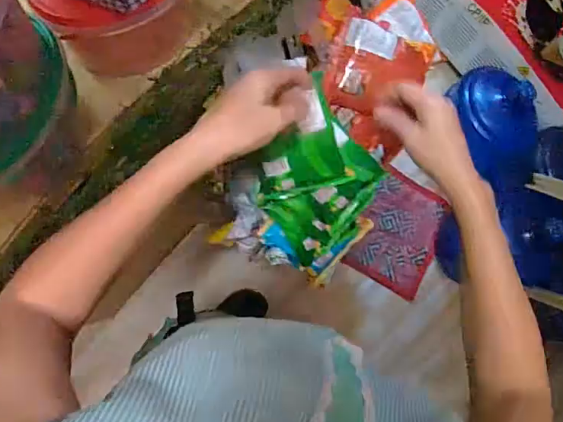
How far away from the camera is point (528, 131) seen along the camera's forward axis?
1136 mm

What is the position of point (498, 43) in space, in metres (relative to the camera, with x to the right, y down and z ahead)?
(0.626, -0.511, 1.199)

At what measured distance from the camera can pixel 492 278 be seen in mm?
383

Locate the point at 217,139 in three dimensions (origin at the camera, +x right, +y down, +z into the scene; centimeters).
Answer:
(-5.1, -5.9, 37.7)

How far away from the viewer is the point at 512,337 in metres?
0.36

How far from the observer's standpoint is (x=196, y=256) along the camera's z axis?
128.0 centimetres

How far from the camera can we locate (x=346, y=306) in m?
1.32

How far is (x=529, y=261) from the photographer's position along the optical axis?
1030 mm

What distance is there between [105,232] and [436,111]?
314mm

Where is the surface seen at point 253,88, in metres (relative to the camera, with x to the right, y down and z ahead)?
(-0.022, -0.105, 0.388)

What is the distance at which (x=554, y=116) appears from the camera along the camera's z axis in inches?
44.38

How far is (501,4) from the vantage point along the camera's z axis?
1.10m

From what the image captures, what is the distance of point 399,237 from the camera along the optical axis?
4.647 ft

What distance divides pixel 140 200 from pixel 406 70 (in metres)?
0.43
